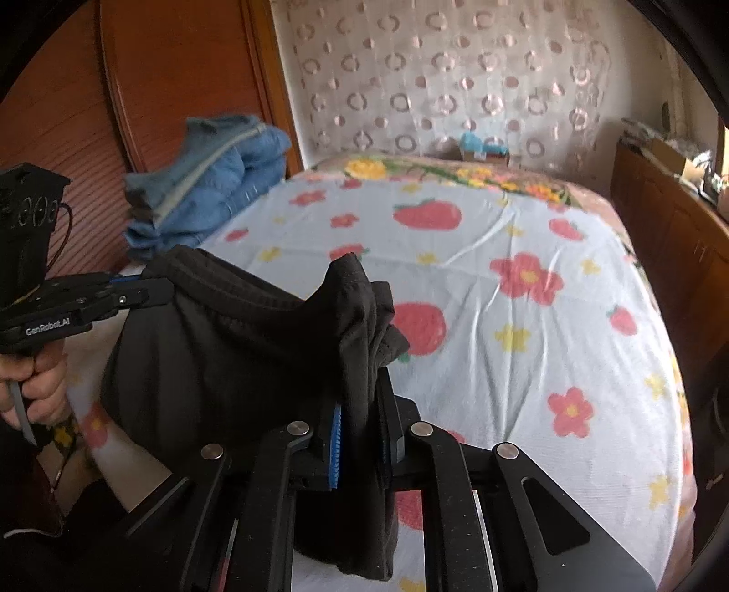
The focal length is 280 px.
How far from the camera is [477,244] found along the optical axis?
246 millimetres

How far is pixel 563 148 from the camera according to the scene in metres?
1.267

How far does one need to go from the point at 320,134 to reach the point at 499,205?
2.104m

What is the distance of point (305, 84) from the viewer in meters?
1.648

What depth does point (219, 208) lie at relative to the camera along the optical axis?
330mm

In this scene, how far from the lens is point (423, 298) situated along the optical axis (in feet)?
0.673

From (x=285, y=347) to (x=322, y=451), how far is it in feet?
0.233

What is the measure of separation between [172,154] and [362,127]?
4.966 ft

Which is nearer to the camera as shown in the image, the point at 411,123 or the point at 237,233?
the point at 237,233

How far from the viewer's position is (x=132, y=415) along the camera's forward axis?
0.116 m

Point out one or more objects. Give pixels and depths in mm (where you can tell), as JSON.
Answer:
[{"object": "bed", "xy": [500, 364], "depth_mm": 155}, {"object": "black pants", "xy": [237, 337], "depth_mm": 143}, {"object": "reddish wooden headboard", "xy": [182, 82]}]

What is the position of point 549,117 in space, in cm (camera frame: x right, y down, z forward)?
(123.4, -118.9, 118.6)

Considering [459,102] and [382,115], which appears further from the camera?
[382,115]

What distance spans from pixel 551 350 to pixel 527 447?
7.1 centimetres

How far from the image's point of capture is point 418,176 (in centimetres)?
109.6

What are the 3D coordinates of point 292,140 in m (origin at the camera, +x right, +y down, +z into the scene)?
(-0.518, -1.299, 1.954)

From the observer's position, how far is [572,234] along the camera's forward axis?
241 mm

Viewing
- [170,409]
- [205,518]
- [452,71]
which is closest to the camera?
[205,518]
